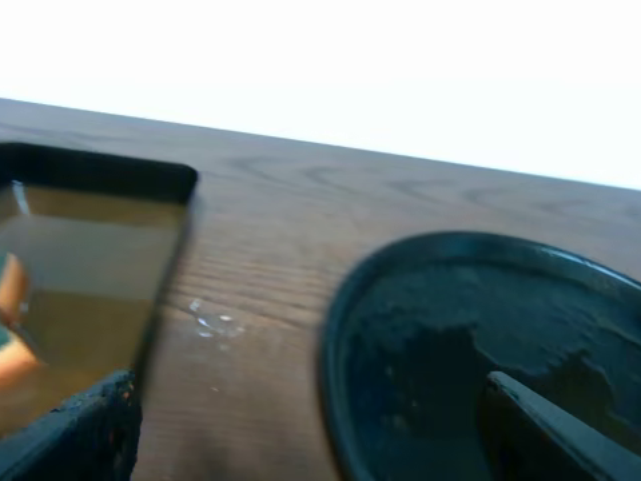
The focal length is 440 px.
Prompt: Looking at this frame, how far are the fingertips from the tray at (464, 305)? Roughly is fine. Answer in a sentence.
Response: Distance from the claw tips to the tray at (464, 305) is estimated at 29 cm.

